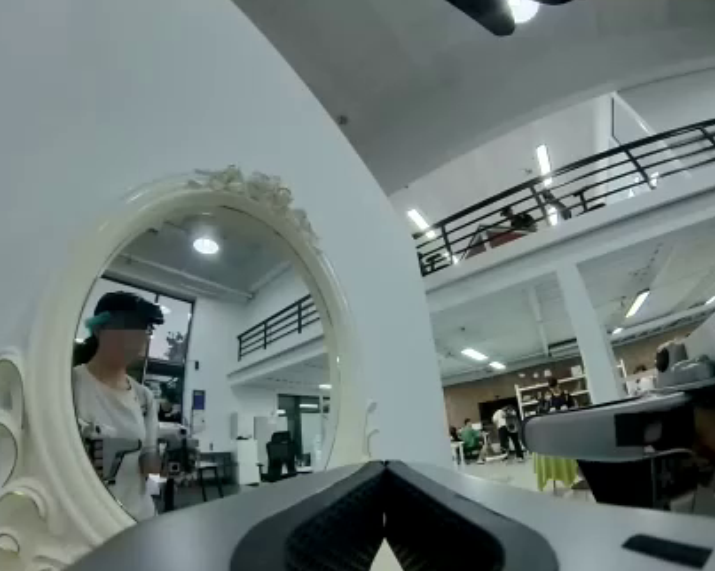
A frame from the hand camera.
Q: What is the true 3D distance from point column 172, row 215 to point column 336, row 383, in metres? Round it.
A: Roughly 0.59 m.
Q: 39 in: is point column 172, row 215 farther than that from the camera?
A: no
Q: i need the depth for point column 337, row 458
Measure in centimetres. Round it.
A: About 59 cm.
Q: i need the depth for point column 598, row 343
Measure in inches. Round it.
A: 71 in or so.
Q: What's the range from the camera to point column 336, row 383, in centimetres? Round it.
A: Approximately 75 cm.
